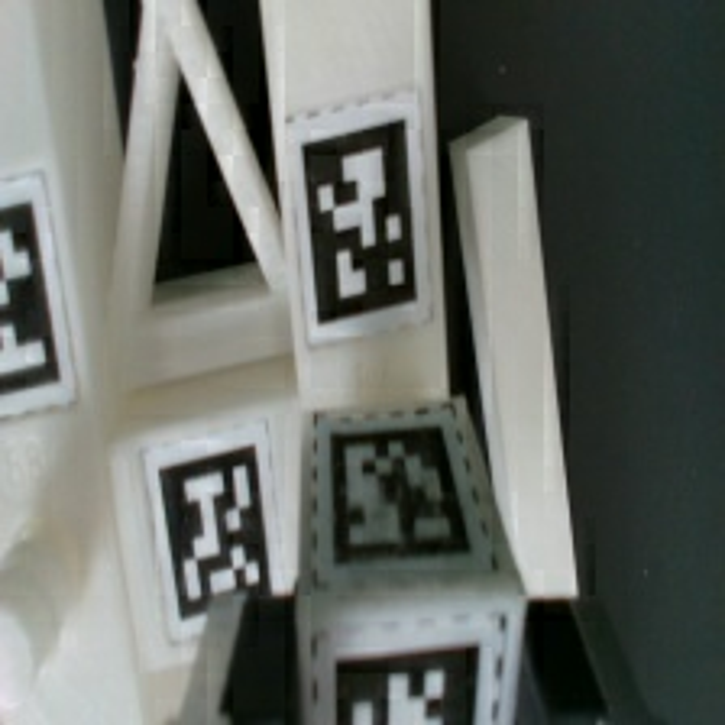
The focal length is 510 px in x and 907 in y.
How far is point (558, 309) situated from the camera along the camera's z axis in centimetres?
20.7

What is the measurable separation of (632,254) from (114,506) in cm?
19.1

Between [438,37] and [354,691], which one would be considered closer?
[354,691]

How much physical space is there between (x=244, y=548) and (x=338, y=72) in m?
0.058

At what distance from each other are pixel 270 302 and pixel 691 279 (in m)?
0.182

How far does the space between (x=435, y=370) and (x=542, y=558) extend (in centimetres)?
10.9

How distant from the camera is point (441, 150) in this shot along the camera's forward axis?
19.5 centimetres

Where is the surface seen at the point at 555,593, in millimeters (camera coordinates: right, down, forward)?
(71, 50, 193)

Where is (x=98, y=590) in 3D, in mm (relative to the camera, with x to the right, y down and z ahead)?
(-57, 28, 108)

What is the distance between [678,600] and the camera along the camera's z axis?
9.08 inches

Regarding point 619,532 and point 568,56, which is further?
point 619,532

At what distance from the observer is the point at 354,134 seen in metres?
0.097

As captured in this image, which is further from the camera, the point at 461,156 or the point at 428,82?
the point at 461,156

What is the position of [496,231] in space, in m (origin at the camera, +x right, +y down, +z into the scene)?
(0.043, -0.024, 0.171)

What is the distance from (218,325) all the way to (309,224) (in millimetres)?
26

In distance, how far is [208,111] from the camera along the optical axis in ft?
0.335

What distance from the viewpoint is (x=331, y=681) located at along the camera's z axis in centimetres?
6.6

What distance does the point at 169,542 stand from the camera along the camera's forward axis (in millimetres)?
108

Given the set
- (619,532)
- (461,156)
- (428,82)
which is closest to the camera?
(428,82)

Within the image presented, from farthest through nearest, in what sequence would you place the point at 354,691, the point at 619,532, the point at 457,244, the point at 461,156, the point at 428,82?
the point at 619,532
the point at 457,244
the point at 461,156
the point at 428,82
the point at 354,691

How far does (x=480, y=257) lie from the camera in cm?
17.3

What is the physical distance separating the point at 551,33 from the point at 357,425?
148 millimetres

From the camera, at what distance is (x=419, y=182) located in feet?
0.324
